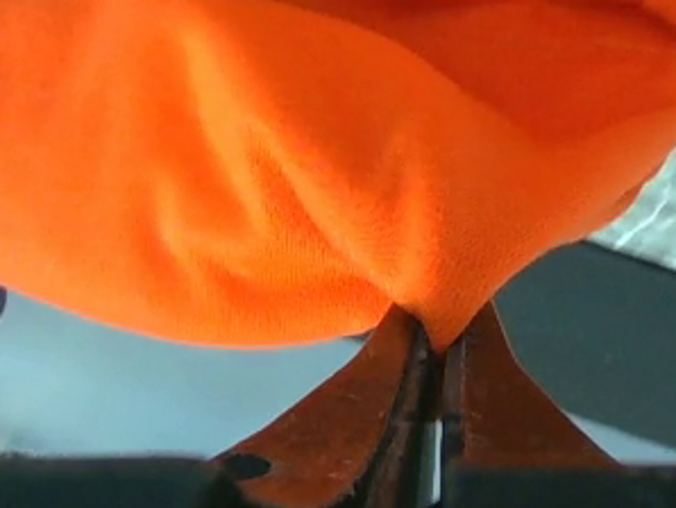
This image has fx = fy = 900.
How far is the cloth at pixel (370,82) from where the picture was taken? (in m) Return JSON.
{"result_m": 0.149}

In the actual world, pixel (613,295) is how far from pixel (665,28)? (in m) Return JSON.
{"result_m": 0.141}

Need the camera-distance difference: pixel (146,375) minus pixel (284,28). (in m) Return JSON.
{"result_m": 0.424}

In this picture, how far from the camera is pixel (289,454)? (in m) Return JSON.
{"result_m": 0.081}

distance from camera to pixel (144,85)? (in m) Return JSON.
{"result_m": 0.154}

